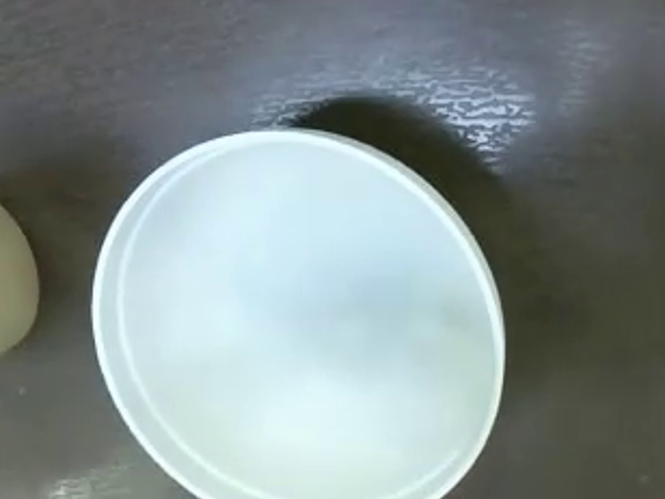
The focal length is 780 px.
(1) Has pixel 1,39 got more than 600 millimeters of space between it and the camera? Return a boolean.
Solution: false
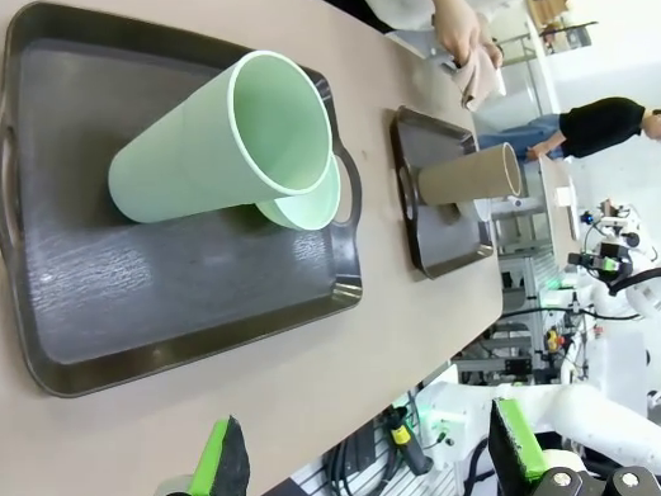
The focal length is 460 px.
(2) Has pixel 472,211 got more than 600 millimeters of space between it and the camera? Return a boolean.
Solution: true
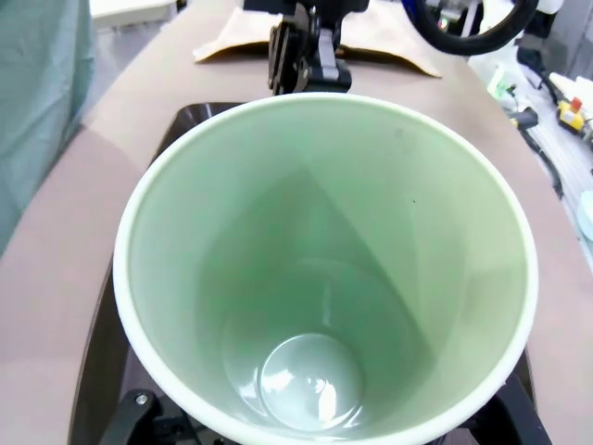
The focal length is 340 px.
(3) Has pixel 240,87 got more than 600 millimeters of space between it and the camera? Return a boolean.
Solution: false
